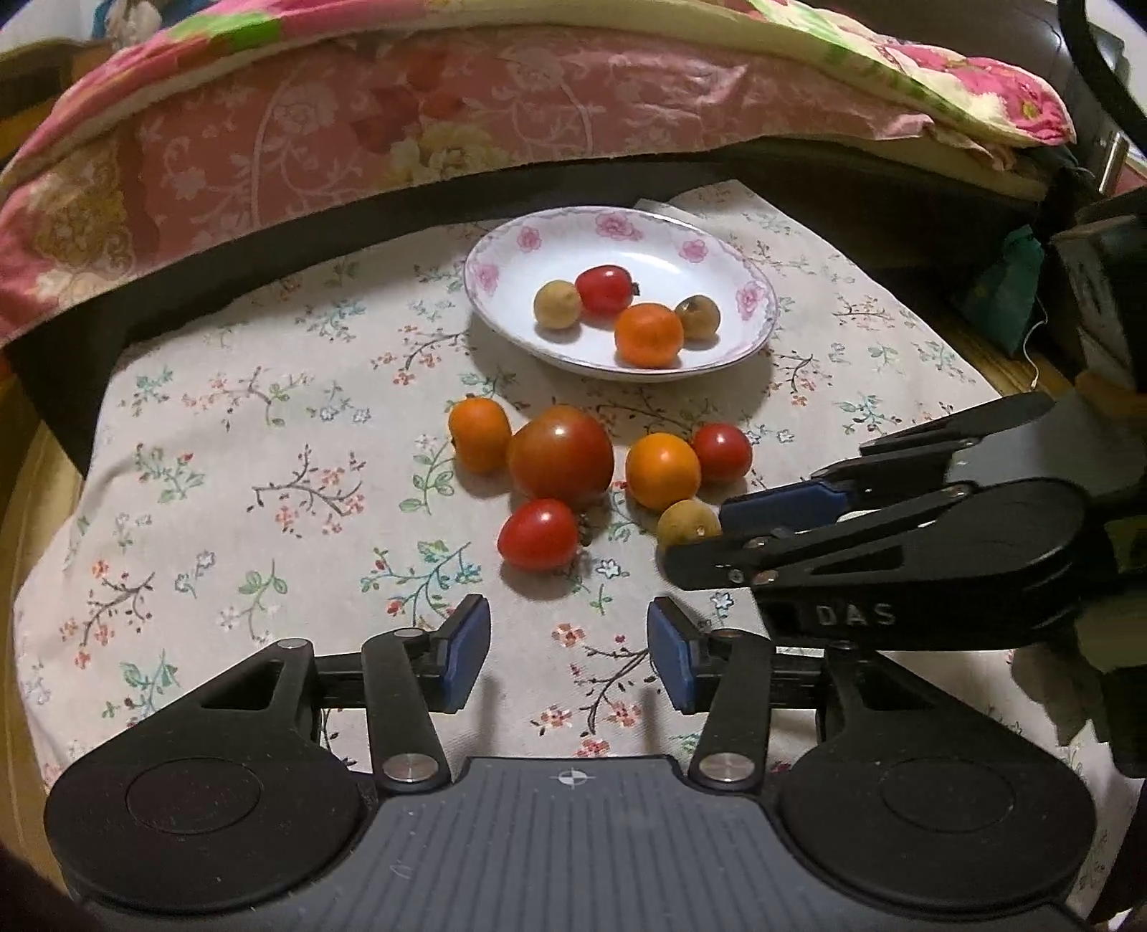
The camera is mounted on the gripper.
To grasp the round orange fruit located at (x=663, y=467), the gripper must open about 32 millimetres.
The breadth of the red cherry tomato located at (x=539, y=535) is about 30 millimetres.
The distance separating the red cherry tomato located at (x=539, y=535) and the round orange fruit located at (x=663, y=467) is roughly 60 millimetres.
